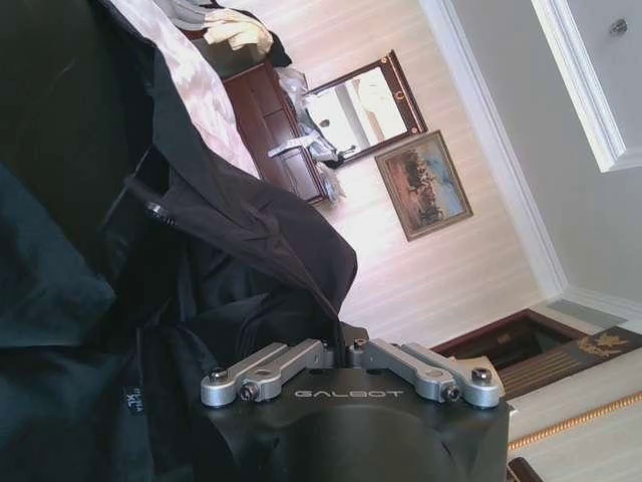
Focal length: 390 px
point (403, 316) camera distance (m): 3.57
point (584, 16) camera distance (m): 2.28
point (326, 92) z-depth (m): 3.42
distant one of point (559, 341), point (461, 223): point (461, 223)
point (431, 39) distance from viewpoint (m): 3.44
